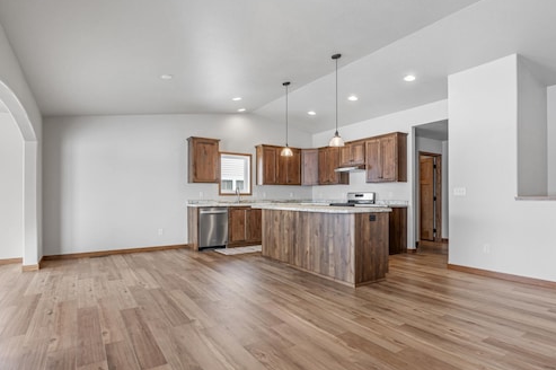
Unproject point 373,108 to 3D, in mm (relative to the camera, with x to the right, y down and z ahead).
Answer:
(1984, -1570, 6628)

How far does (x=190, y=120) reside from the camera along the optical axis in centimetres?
709

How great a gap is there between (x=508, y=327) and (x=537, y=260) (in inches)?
72.4

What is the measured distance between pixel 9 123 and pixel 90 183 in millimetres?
1538

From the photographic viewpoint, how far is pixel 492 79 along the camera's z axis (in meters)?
4.35

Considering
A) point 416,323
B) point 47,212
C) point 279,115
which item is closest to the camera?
point 416,323

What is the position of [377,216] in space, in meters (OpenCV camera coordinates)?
(1.30, 0.41, 4.18)

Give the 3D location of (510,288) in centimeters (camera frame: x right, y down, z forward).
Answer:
(279, 124, 381)

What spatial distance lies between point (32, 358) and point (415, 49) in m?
5.00

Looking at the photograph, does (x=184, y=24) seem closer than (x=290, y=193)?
Yes

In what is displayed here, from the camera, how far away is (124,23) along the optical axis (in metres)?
3.04

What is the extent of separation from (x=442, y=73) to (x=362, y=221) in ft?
8.81

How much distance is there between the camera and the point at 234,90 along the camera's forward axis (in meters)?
5.67

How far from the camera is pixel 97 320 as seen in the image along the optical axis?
290 centimetres

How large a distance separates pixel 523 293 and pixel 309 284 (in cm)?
242

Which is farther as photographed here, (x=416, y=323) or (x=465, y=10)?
(x=465, y=10)

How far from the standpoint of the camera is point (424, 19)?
3.44 meters

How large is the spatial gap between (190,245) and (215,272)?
2390 millimetres

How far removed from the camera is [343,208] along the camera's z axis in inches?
162

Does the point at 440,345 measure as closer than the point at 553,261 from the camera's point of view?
Yes

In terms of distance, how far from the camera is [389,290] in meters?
3.72

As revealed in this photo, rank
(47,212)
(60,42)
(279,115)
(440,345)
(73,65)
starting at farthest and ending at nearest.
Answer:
(279,115) > (47,212) > (73,65) > (60,42) > (440,345)

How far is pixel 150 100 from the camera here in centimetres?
572
